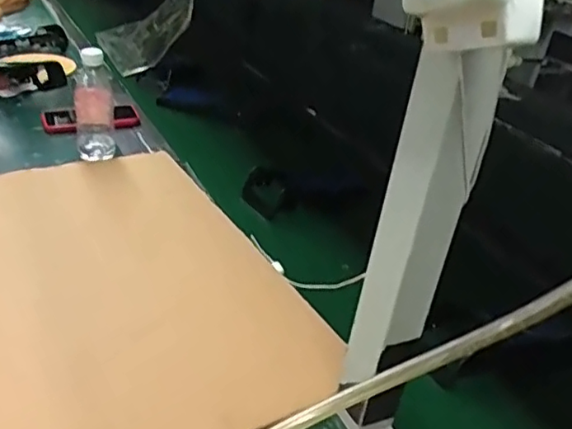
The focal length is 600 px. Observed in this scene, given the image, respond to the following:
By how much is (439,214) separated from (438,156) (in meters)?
0.049

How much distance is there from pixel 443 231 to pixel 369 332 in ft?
0.348

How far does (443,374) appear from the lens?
617 millimetres

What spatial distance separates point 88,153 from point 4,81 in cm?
22.8

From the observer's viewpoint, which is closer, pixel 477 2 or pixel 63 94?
pixel 477 2

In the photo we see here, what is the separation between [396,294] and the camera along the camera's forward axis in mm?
470

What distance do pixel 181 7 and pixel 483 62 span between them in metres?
0.191

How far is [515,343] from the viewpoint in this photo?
1.995ft

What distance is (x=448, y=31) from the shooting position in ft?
1.182

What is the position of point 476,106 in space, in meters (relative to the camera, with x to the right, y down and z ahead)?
(0.125, -0.071, 0.403)

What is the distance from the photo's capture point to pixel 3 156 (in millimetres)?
894

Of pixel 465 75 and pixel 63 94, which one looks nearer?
pixel 465 75

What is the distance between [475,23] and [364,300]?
24.2 cm

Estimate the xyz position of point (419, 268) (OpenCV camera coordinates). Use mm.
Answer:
(99, 40, 461)

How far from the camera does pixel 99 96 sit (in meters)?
0.841

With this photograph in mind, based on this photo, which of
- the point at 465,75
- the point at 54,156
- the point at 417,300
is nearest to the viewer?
the point at 465,75

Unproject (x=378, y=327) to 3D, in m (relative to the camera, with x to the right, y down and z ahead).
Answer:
(0.073, 0.090, 0.489)

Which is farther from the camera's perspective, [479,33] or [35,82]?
[35,82]

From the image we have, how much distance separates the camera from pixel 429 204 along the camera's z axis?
16.96 inches

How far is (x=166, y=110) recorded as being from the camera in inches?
47.13

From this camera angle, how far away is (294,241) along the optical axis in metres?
0.905

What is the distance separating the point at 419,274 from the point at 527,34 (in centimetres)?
19.8

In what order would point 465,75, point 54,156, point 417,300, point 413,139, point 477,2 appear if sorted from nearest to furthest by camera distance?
1. point 477,2
2. point 465,75
3. point 413,139
4. point 417,300
5. point 54,156
